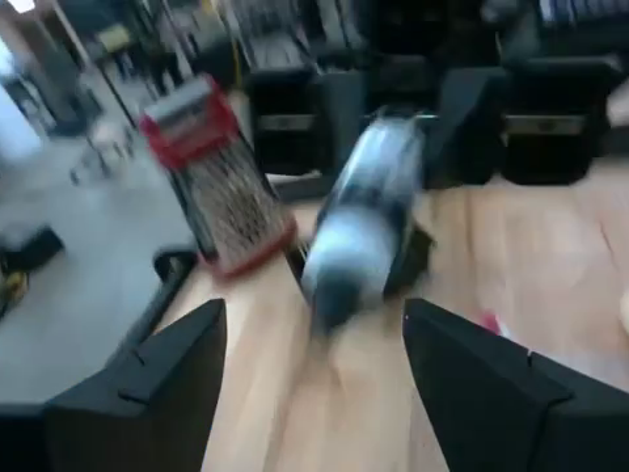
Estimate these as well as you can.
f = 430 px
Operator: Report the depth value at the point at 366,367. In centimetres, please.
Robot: About 43.4 cm from the camera.
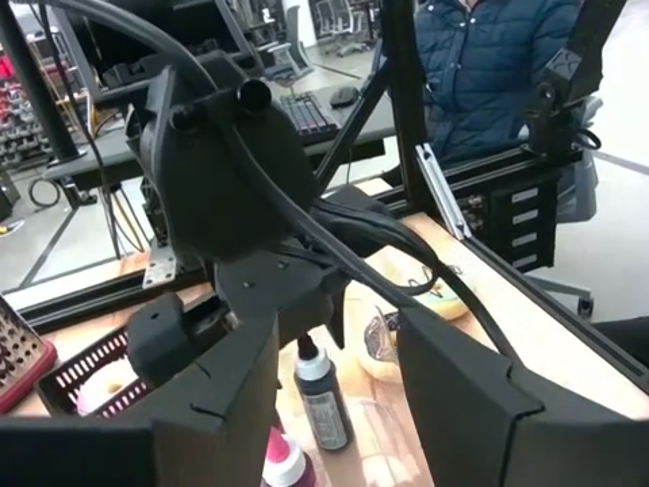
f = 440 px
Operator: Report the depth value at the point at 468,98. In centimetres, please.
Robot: About 127.8 cm from the camera.
